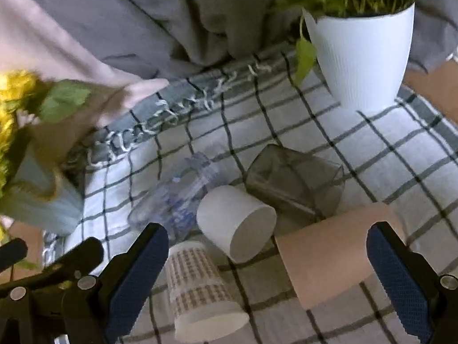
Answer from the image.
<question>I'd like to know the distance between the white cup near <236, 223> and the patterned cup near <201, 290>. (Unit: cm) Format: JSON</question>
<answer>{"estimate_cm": 7.1}</answer>
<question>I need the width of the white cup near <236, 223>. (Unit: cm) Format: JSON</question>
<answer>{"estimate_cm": 8.4}</answer>
